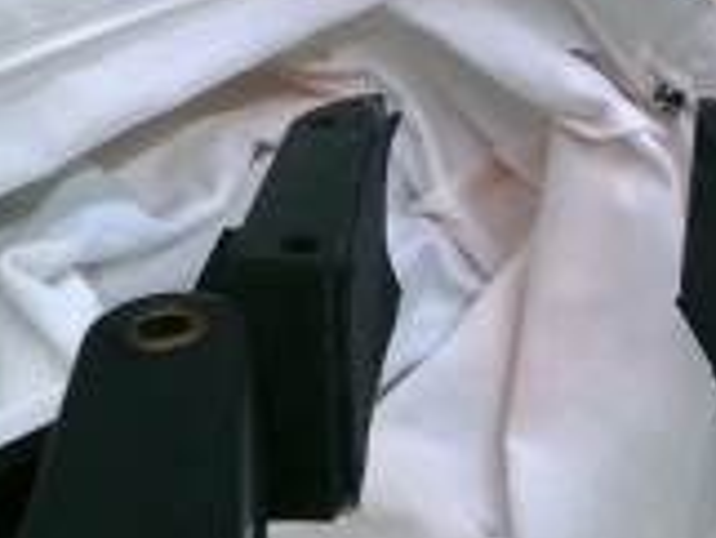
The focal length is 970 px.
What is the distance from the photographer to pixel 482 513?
0.25m

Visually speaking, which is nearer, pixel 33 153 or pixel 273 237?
pixel 273 237

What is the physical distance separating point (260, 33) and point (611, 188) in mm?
102

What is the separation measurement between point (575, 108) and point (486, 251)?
0.181 ft

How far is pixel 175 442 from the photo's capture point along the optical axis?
0.07 m

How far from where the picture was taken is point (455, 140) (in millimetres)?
294

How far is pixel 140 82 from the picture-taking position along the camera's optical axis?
0.801 ft

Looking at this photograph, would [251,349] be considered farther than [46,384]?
No

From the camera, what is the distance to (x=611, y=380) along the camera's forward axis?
250 mm

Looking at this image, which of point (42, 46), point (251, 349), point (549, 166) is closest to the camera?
point (251, 349)

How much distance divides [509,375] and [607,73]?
0.284ft

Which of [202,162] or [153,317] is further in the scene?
[202,162]

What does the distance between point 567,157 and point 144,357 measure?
19.7 cm

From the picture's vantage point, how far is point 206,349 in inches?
2.99

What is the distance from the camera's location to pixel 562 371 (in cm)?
25.3

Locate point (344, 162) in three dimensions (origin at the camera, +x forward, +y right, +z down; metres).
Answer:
(0.099, -0.001, -0.011)

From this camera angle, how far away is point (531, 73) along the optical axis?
255 mm

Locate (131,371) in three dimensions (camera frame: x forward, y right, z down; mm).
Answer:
(74, -16, 7)

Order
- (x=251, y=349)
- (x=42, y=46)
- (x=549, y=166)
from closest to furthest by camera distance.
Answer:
(x=251, y=349)
(x=42, y=46)
(x=549, y=166)

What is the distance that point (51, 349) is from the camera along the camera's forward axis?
0.23 m

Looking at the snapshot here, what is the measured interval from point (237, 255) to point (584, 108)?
0.18 meters

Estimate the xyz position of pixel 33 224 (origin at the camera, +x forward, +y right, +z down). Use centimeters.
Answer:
(25.1, -8.0, -1.2)

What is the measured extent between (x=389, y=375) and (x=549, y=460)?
46 millimetres
